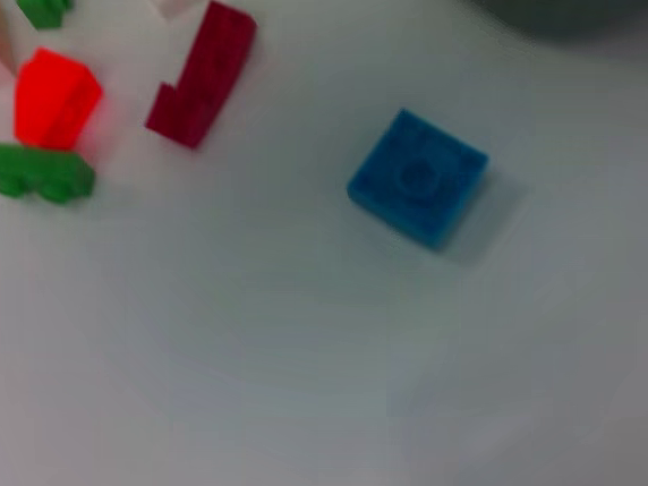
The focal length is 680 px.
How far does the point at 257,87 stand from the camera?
0.782 feet

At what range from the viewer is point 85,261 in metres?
0.224

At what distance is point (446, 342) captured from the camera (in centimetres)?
20.6

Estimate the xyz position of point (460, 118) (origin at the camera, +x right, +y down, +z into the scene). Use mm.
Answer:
(45, -41, 228)

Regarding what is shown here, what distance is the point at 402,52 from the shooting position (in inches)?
9.37

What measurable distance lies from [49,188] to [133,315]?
0.049m

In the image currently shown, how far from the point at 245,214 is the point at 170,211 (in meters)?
0.025

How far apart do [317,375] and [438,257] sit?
0.172 ft

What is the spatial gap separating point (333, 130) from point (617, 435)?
0.416ft

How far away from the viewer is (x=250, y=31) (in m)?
0.236

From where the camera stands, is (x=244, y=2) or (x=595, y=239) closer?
(x=595, y=239)

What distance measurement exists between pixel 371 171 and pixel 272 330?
0.058 metres

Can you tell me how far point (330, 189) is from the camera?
0.224m

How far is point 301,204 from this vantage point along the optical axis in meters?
0.224

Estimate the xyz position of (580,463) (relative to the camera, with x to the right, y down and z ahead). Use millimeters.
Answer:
(72, 62, 192)

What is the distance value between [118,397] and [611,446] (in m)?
0.144

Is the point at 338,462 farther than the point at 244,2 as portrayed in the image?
No

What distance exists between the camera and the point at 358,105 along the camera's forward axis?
23.3 cm

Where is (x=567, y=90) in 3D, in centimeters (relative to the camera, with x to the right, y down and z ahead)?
(8.0, -5.0, 22.8)

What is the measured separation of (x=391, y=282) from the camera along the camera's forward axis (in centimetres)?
21.3
